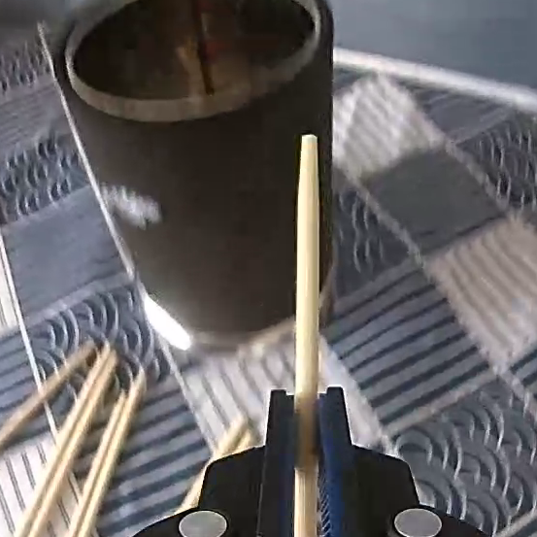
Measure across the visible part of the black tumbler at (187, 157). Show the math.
Actual size ~ 9.7 cm
Edge pixels: (101, 191), (332, 102)
Size in pixels = sqrt((332 - 101)**2 + (191 - 102)**2) = 248 px
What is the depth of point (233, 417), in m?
0.296
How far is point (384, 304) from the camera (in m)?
0.327
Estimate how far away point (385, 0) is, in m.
0.390
